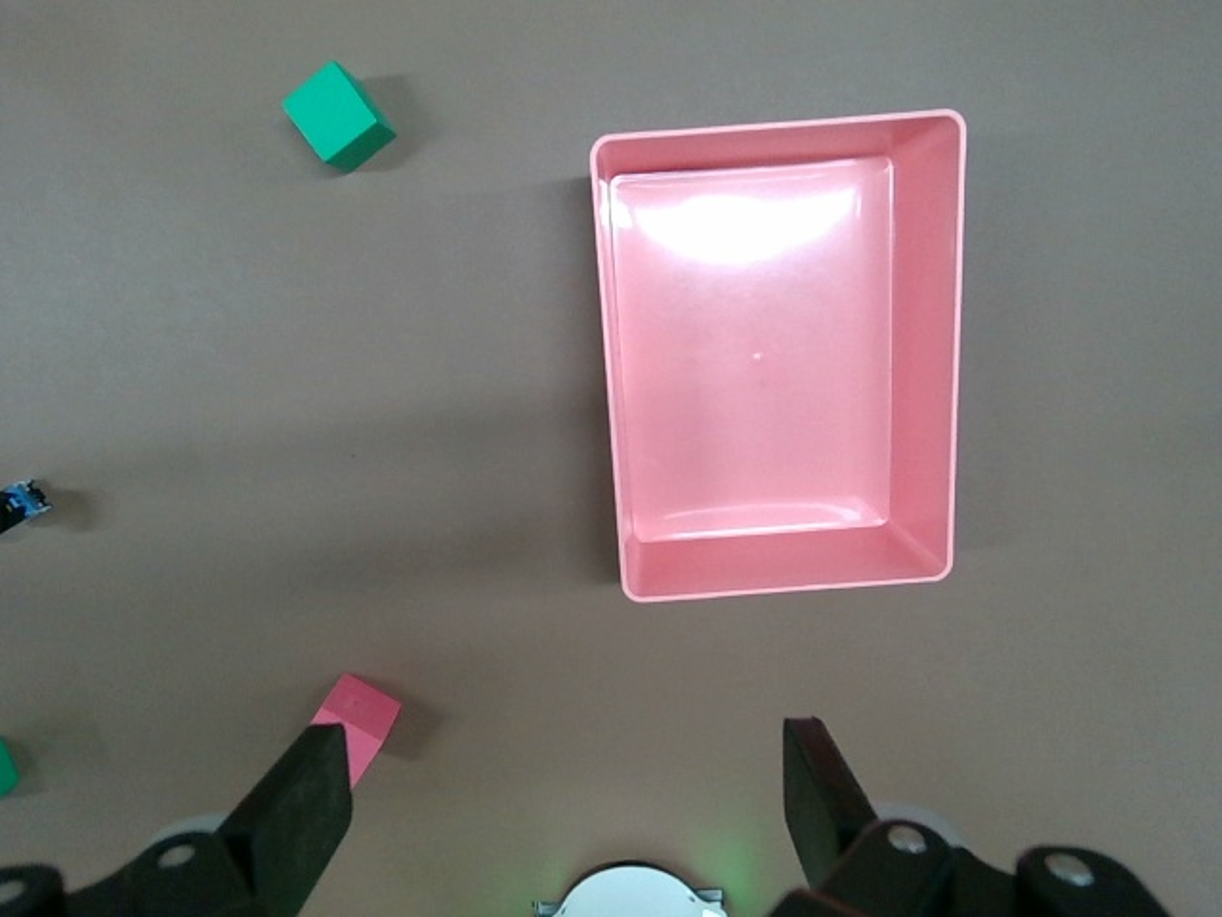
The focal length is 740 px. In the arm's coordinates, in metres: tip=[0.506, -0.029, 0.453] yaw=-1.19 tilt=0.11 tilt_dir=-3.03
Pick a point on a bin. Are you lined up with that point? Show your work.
Bin: at (787, 574)
Where the gripper would land: (609, 434)
Gap right in the picture ~ 0.133 m
Gap up in the picture ~ -0.114 m
Picture right, in the arm's axes = (cos(yaw), sin(yaw)) = (cos(-1.19), sin(-1.19)) = (0.372, -0.928)
Picture up, in the arm's axes = (-sin(yaw), cos(yaw)) = (0.928, 0.372)
Move = gap right * picture right + gap up * picture up = 0.133 * (0.372, -0.928) + (-0.114) * (0.928, 0.372) = (-0.056, -0.166) m
New position = tip + move = (0.506, -0.029) + (-0.056, -0.166) = (0.450, -0.195) m
Length of the move = sqrt((-0.056)**2 + (-0.166)**2) = 0.175 m
Lined up (within 0.02 m)? 0.175 >= 0.02, so no
